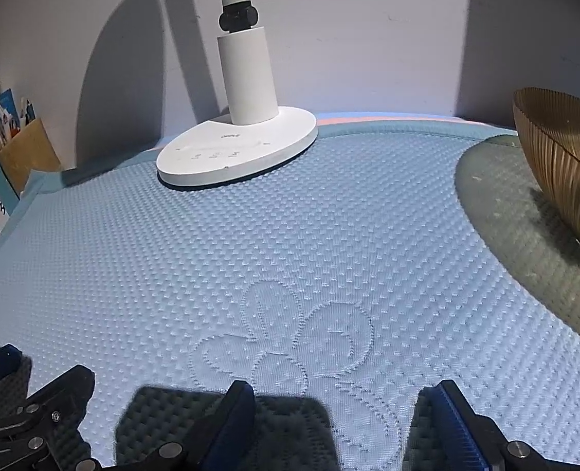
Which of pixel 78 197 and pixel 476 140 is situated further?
pixel 78 197

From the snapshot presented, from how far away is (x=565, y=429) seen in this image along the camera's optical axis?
75mm

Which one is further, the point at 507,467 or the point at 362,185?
the point at 362,185

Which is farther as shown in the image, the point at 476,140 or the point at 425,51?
the point at 425,51

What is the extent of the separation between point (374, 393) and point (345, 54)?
340mm

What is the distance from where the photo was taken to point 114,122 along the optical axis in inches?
15.88

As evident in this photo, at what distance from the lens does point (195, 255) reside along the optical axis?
0.19 metres

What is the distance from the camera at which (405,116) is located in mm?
326

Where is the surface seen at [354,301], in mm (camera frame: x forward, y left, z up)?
(146, -30, -31)

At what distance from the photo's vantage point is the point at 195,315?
0.16 meters

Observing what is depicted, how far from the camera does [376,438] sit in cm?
9.7

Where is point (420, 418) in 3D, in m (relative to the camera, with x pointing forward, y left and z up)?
(0.098, -0.049, -0.068)

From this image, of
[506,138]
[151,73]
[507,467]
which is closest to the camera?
[507,467]

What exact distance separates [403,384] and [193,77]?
401 mm

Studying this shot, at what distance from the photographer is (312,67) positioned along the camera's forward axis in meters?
0.33

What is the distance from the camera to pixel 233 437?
82 millimetres

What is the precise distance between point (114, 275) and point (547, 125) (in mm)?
373

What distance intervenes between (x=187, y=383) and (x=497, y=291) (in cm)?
15.8

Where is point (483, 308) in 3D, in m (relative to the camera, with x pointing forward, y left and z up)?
(0.129, -0.092, -0.032)

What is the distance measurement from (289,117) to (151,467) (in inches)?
12.02

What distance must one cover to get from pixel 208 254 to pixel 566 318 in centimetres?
20.8

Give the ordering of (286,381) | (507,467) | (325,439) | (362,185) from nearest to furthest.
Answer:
1. (507,467)
2. (325,439)
3. (286,381)
4. (362,185)

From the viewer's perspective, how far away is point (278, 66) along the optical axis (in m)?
0.33
